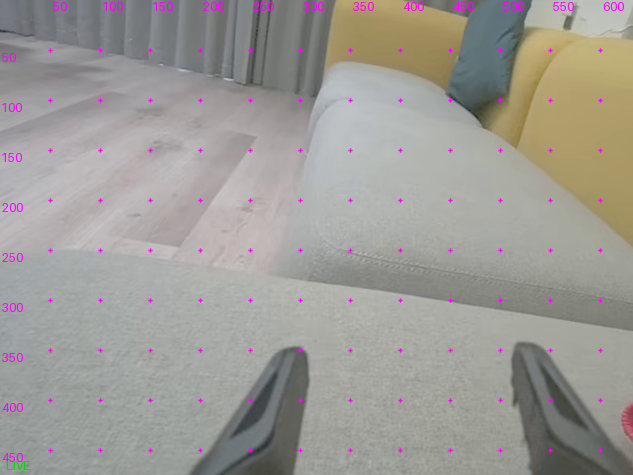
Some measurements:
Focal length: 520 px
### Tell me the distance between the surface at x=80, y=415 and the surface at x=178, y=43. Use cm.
372 cm.

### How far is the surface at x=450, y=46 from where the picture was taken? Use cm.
271 cm.

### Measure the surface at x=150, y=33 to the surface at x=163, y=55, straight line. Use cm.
15 cm.

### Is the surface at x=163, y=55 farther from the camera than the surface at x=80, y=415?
Yes.

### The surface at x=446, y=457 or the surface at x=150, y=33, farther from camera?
The surface at x=150, y=33.

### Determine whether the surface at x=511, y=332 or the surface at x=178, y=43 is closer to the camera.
The surface at x=511, y=332.

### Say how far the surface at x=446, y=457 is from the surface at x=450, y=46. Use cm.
275 cm.

